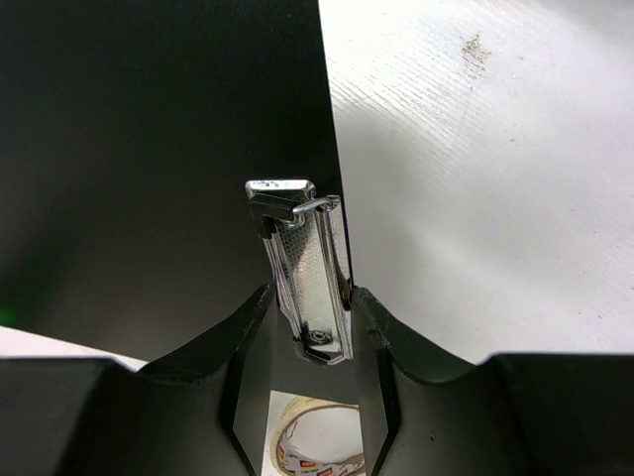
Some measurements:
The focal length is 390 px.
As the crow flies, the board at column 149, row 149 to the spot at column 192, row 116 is 2.5 cm.
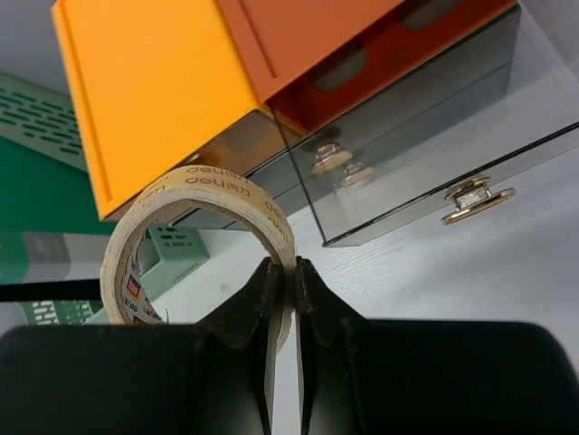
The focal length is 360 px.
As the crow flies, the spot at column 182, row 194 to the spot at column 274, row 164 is 19.9 cm.
